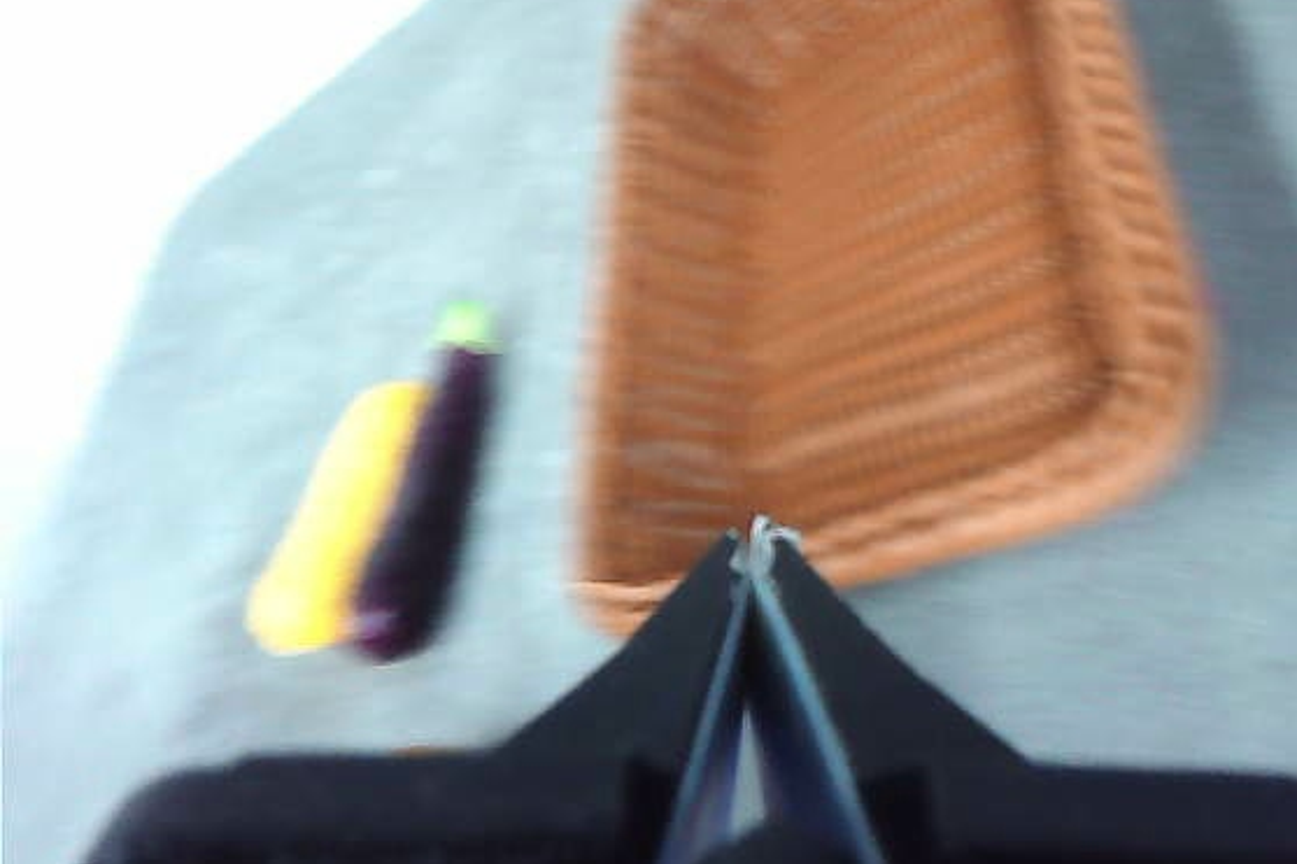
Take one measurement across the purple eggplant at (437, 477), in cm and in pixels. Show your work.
Actual size ≈ 17.2 cm
Edge pixels: (380, 660), (488, 319)
Apparent size = √((488 - 380)² + (660 - 319)²) = 358 px
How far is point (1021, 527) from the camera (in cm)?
22.7
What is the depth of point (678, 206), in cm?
40.1
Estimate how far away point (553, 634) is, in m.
0.396
